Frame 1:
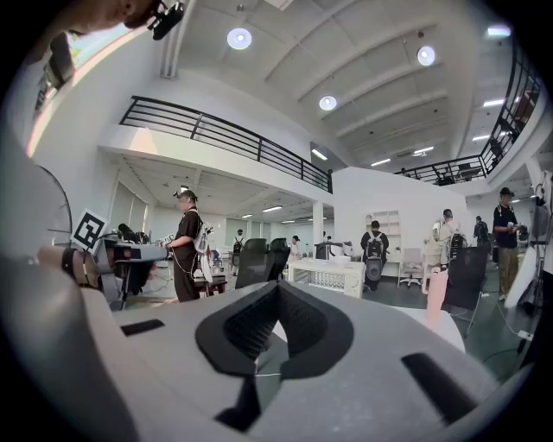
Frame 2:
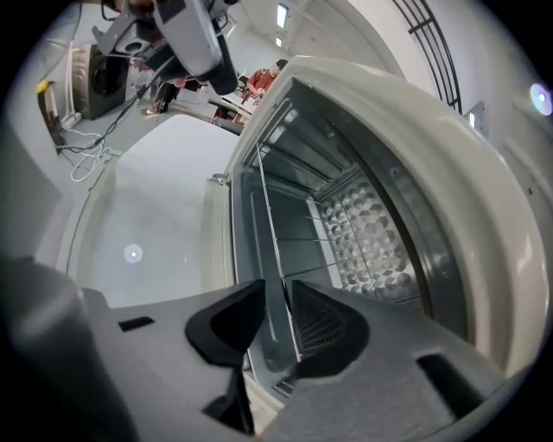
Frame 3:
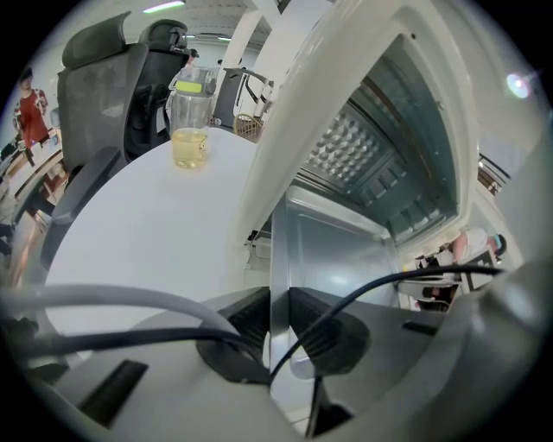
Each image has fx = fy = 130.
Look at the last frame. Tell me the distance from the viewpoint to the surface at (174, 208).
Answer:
About 0.5 ft from the camera.
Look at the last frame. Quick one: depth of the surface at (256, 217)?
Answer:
Maybe 0.4 ft.
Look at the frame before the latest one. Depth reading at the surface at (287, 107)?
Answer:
0.5 ft.
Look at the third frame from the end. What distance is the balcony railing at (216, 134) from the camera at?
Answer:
Depth: 8.2 ft.
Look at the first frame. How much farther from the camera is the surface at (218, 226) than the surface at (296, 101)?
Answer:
The gap is 5.3 ft.
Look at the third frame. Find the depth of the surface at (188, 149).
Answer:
It's about 0.6 ft away.
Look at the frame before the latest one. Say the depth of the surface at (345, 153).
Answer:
I'd estimate 0.8 ft.
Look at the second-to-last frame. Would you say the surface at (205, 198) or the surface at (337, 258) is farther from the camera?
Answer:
The surface at (337, 258) is more distant.
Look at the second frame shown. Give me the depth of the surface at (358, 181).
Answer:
Around 0.9 ft.
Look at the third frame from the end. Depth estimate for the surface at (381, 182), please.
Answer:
It's roughly 10.6 ft from the lens.
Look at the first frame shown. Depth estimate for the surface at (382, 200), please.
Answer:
10.3 ft, roughly.
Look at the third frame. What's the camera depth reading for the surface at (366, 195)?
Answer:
1.1 ft, roughly.
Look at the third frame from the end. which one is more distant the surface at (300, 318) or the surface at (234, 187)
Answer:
I'd go with the surface at (234, 187).
